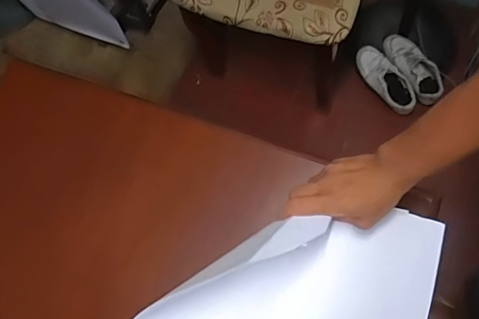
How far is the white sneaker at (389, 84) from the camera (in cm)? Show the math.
Opposite edges: (358, 51), (413, 110)
True size parallel to the image plane: about 25.9 cm
Size in pixels = sqrt((413 - 358)^2 + (110 - 51)^2) = 81 px
Focal length: about 450 px
Distance from the camera = focal length * true size / size in pixels = 450 * 25.9 / 81 = 143.9 cm
